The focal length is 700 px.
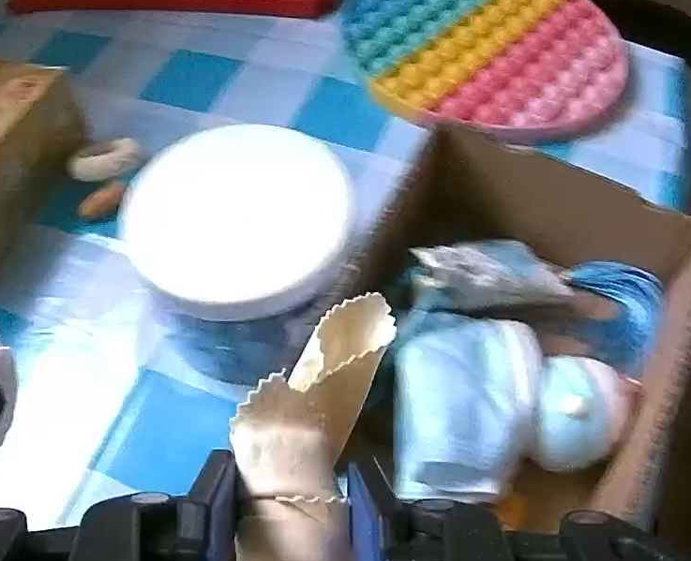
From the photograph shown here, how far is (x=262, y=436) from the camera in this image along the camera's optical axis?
0.15 m

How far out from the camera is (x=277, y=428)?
0.15 meters

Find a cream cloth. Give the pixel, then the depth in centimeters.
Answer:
(293, 511), 13.9 centimeters

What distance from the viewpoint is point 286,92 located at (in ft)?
1.38

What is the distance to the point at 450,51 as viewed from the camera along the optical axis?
0.43 metres

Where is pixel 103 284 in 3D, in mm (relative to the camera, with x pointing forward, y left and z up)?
(341, 123, -1)

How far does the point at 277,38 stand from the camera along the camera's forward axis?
0.45 m

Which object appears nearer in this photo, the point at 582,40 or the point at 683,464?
the point at 582,40

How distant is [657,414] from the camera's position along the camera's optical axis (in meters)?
0.23

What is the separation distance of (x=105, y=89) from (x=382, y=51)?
0.595 feet

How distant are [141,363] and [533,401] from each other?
177mm

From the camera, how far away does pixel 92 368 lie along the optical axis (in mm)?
314

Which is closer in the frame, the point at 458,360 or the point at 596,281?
the point at 458,360

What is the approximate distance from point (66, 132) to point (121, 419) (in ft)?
0.58

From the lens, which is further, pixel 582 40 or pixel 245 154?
pixel 582 40

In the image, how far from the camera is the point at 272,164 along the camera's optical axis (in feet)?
0.95

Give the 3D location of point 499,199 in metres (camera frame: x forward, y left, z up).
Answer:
(0.316, -0.071, 0.038)

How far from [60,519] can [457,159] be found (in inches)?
9.29
